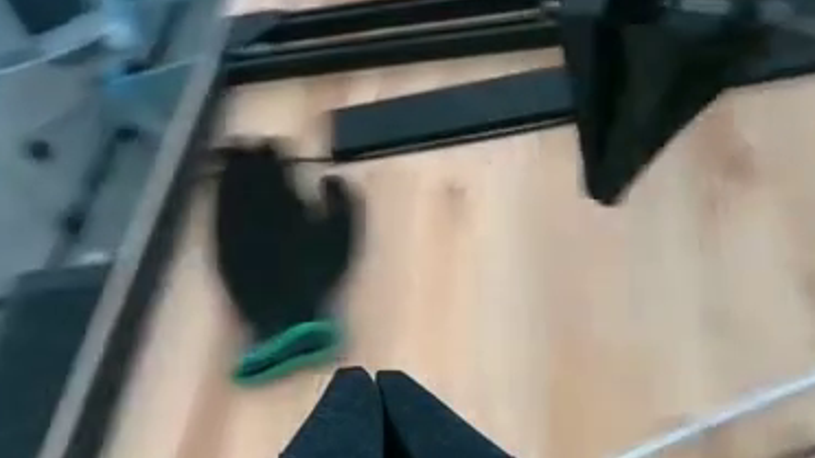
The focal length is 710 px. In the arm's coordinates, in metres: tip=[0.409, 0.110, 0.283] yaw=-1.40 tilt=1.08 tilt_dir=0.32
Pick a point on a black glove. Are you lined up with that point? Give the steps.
Black glove: at (285, 239)
Going straight down, the gripper lands: below the image
Error right in the image: about -0.105 m
Error up in the image: about 0.297 m
Image right, in the arm's axes = (cos(yaw), sin(yaw)) = (cos(-1.40), sin(-1.40)) = (0.170, -0.985)
Image up, in the arm's axes = (-sin(yaw), cos(yaw)) = (0.985, 0.170)
Move = error right * image right + error up * image up = -0.105 * (0.170, -0.985) + 0.297 * (0.985, 0.170) = (0.275, 0.154) m
New position = tip + move = (0.409, 0.110) + (0.275, 0.154) = (0.684, 0.264) m
Distance to move = sqrt(0.275^2 + 0.154^2) = 0.315 m
Lined up (within 0.02 m)? 0.315 >= 0.02, so no
